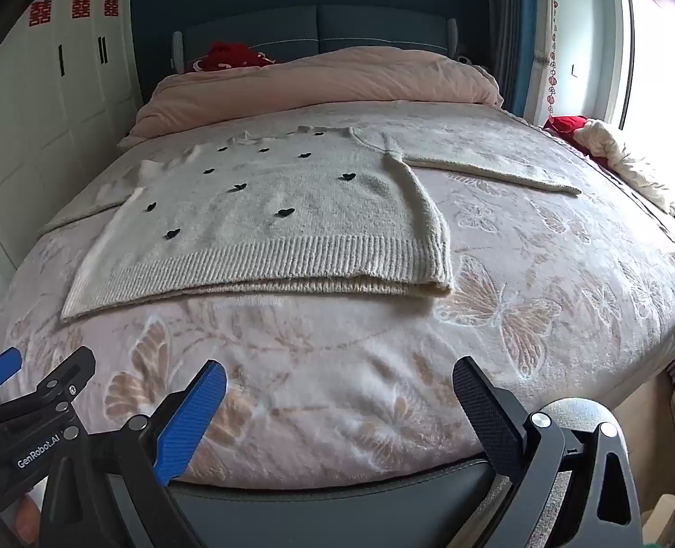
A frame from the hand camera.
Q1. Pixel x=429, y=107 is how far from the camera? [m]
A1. 0.947

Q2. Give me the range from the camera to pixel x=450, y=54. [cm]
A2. 147.2

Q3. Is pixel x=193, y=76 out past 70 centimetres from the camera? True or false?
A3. true

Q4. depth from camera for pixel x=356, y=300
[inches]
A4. 11.1

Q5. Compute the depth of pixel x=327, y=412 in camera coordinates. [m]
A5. 0.213

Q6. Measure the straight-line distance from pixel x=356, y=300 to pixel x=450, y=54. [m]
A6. 2.189

